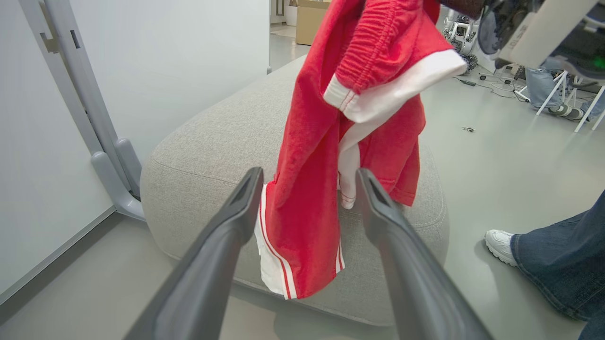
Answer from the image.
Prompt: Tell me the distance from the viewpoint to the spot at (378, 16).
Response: Around 13.1 cm

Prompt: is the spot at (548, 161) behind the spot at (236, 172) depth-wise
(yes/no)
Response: Yes

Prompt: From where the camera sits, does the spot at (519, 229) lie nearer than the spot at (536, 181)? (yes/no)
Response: Yes

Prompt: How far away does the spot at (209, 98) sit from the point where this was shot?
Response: Around 90.8 cm

